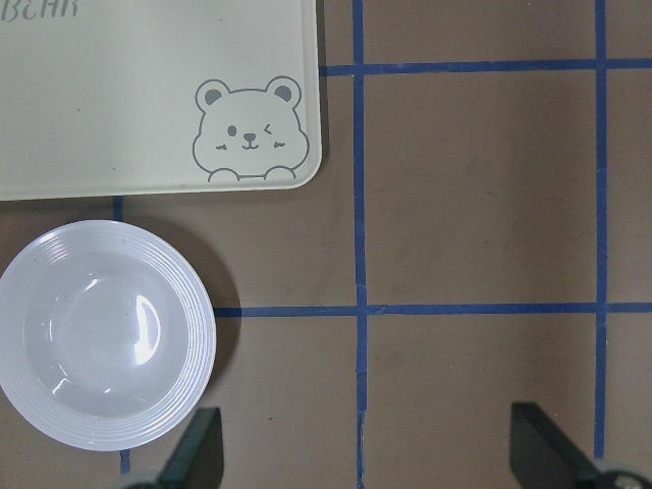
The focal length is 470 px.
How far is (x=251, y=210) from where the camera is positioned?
0.471m

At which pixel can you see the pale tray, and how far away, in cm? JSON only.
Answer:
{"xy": [122, 102], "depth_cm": 46.7}

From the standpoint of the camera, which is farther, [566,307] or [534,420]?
[566,307]

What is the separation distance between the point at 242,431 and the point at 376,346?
16.2 cm

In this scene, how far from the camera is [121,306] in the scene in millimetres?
473

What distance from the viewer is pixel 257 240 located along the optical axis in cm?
47.2

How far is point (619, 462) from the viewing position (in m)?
0.472

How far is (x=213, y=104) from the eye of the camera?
0.464 m

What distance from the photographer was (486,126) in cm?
46.2

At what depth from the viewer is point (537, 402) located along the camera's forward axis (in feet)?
1.551

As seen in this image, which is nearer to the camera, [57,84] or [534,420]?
[534,420]

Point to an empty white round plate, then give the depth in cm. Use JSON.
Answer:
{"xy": [102, 351], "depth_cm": 47.5}

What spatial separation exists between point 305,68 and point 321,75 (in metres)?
0.017

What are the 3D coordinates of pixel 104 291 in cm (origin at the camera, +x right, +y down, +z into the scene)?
(-22.8, 5.1, 47.1)

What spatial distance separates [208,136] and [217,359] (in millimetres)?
225

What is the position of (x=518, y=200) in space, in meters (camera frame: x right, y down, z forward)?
(0.183, -0.041, 0.465)

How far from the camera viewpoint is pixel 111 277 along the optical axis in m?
0.467

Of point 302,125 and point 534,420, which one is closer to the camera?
point 534,420

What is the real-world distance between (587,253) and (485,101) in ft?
0.593
